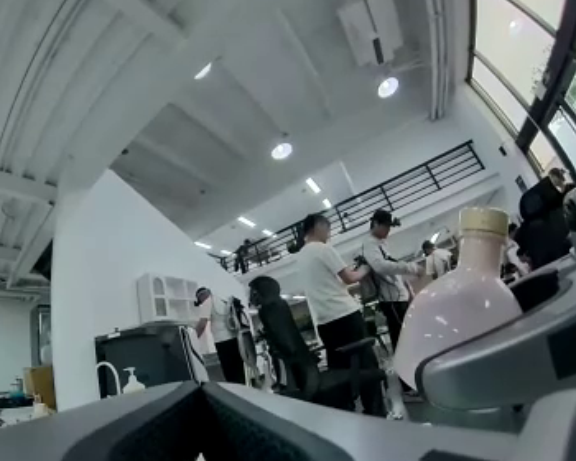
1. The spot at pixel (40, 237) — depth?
roughly 1.92 m
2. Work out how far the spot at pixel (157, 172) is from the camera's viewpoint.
roughly 6.41 m
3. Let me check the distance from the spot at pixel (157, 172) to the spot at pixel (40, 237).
roughly 4.92 m
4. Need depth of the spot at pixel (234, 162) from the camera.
roughly 7.57 m
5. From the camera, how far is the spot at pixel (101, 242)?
roughly 2.46 m
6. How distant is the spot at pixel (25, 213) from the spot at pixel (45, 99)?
roughly 1.61 m
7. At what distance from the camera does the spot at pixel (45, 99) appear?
roughly 1.12 m
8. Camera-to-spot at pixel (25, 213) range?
roughly 1.78 m
